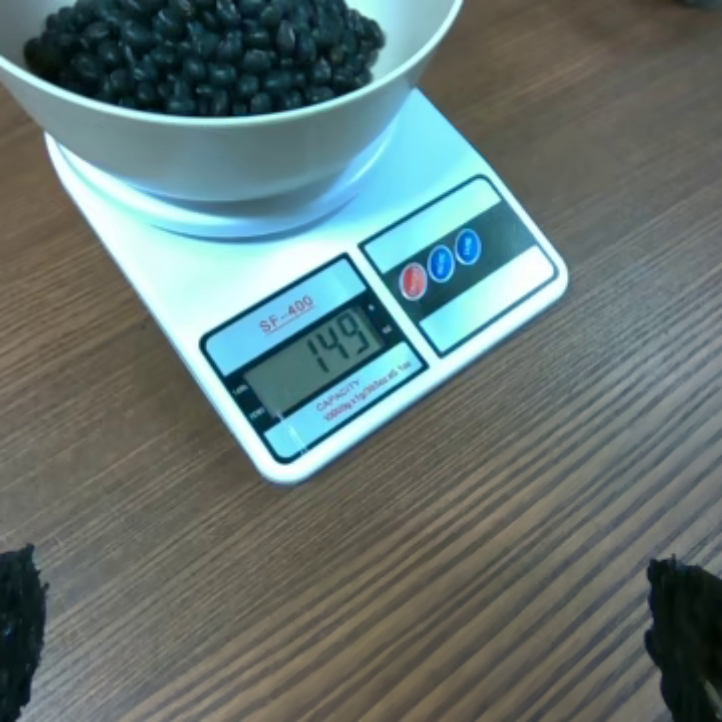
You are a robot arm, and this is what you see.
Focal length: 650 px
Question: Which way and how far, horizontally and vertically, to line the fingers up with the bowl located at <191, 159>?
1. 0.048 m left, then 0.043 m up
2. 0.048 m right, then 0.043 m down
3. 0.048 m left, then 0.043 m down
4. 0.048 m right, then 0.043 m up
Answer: 1.

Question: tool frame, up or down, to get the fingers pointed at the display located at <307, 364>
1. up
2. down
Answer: 2.

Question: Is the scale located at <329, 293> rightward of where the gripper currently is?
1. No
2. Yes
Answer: 1.

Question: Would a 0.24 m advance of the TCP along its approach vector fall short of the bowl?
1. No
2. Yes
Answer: 1.

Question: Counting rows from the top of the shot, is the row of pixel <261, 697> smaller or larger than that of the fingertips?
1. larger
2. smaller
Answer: 1.

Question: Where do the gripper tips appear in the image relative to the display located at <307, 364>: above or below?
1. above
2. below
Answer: 2.

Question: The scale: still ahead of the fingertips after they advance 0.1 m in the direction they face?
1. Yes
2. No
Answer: 1.

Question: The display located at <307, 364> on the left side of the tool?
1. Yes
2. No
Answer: 1.

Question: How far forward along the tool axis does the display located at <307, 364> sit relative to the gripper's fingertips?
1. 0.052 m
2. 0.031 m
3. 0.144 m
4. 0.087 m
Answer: 3.

